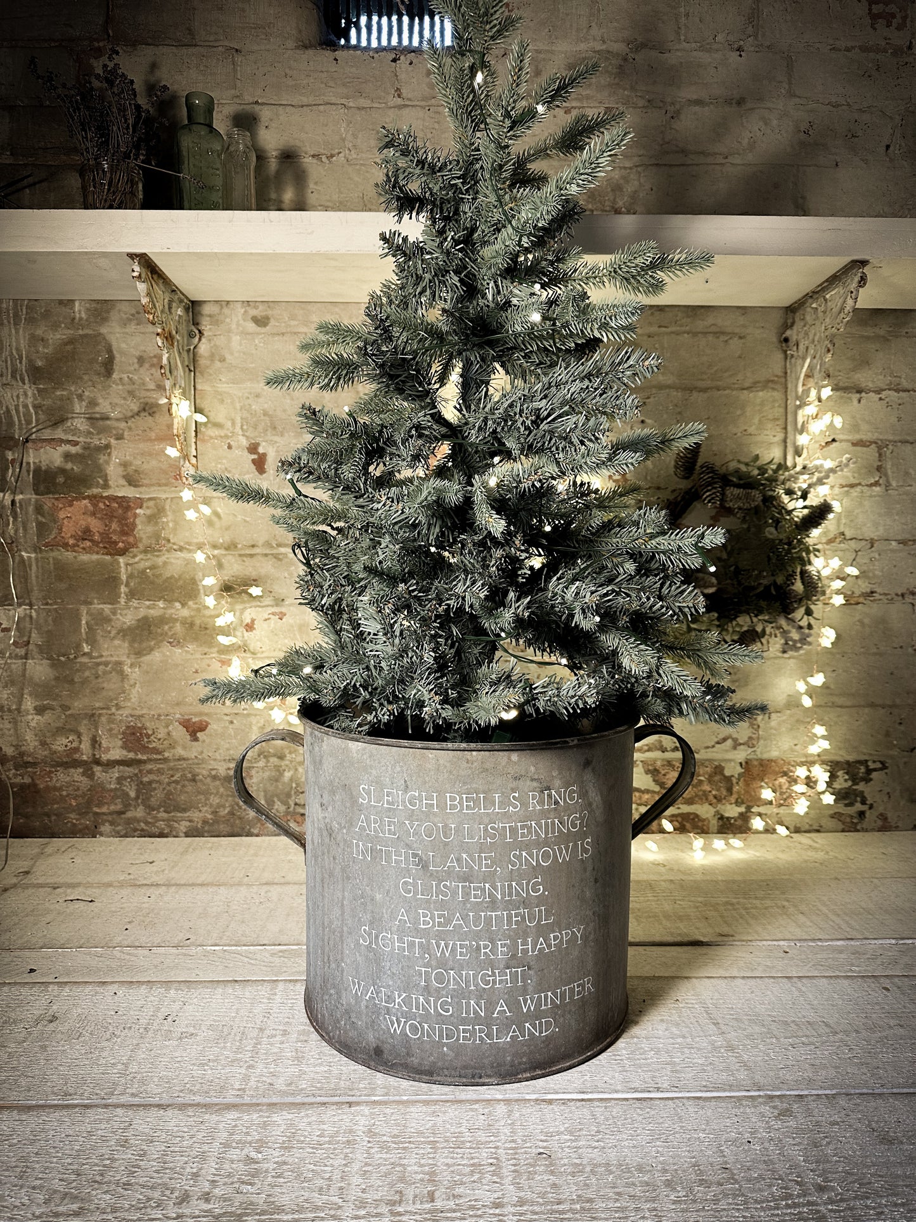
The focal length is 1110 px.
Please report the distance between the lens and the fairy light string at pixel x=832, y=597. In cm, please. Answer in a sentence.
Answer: The camera sees the fairy light string at pixel x=832, y=597 at a depth of 128.0 centimetres.
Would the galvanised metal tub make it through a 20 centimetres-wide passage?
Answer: No.
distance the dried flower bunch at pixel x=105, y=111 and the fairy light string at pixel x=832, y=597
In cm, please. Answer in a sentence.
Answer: In the real scene, the dried flower bunch at pixel x=105, y=111 and the fairy light string at pixel x=832, y=597 are separated by 94.2 centimetres, point to point.
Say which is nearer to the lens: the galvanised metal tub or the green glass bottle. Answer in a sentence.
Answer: Comparing the galvanised metal tub with the green glass bottle, the nearer to the camera is the galvanised metal tub.
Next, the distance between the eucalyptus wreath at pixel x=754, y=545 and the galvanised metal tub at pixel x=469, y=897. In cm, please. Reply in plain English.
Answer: Straight-line distance, the eucalyptus wreath at pixel x=754, y=545 to the galvanised metal tub at pixel x=469, y=897: 58.9 centimetres.
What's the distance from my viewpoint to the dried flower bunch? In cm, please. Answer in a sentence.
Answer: From the lens, the dried flower bunch is about 111.8 centimetres away.
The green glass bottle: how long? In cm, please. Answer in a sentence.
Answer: A ruler laid along the green glass bottle would read about 12.2 centimetres.
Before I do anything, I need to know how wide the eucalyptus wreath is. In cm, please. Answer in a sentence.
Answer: The eucalyptus wreath is roughly 19.4 centimetres across.
